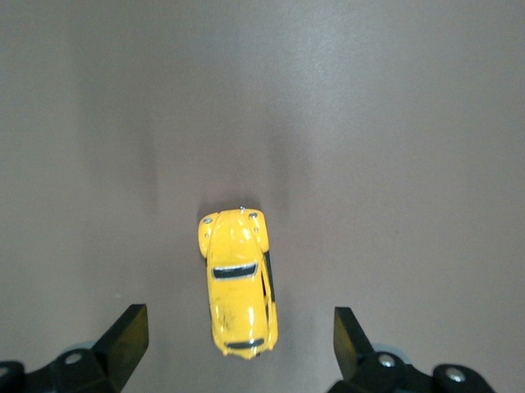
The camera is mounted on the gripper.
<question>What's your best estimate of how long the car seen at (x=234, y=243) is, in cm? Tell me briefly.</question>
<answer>The longest visible dimension of the car seen at (x=234, y=243) is 10.1 centimetres.</answer>
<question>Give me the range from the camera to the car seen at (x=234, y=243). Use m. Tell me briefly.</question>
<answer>The distance from the camera to the car seen at (x=234, y=243) is 0.207 metres.</answer>
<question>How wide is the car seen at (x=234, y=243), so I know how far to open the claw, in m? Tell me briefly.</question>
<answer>The physical width of the car seen at (x=234, y=243) comes out to 0.044 metres.</answer>
